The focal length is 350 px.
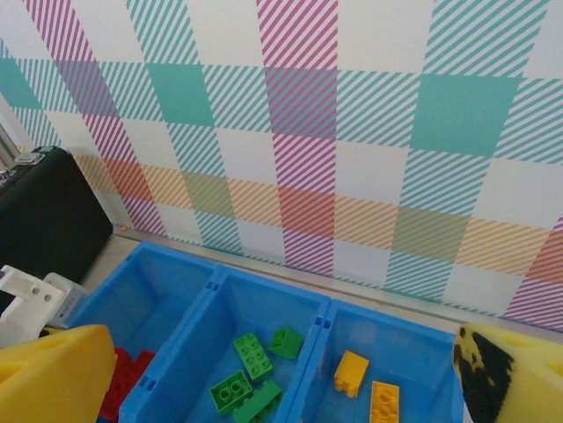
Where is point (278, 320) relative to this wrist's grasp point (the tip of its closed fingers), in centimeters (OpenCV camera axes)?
(0.0, 11.8, 40.1)

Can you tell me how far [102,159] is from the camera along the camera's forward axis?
0.638 meters

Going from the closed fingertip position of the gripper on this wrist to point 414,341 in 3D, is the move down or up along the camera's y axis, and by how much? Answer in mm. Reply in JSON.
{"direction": "down", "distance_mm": 113}

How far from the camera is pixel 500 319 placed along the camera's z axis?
524mm

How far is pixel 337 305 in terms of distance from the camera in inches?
16.52

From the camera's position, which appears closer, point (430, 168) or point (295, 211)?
point (430, 168)

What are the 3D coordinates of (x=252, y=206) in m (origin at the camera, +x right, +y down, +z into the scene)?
(-0.040, -0.010, 0.570)

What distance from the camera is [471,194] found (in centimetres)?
41.4

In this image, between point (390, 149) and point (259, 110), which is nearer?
point (390, 149)

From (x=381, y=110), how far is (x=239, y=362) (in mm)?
385

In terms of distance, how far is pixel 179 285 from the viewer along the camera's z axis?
55.8 cm

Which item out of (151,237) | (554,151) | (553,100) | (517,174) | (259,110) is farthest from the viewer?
(151,237)

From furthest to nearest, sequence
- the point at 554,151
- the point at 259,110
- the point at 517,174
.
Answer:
the point at 259,110
the point at 517,174
the point at 554,151

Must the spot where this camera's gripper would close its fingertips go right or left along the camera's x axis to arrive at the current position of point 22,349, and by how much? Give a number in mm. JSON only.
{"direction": "left", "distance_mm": 58}

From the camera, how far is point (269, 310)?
48.7cm

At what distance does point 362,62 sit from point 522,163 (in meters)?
0.204

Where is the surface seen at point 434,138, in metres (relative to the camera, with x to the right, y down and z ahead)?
(0.176, -0.083, 0.387)

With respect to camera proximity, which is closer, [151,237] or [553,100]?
[553,100]

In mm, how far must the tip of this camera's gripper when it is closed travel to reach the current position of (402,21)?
339

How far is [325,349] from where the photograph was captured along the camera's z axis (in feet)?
1.280

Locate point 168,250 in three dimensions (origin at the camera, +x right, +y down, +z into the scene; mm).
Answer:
(-162, 56, 514)

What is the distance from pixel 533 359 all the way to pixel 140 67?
520mm

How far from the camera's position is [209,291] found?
45.4 cm

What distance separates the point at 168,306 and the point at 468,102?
1.678 ft

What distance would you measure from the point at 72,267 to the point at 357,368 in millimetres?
497

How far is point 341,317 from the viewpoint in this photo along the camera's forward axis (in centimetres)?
42.4

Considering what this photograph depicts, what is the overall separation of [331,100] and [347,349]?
1.045ft
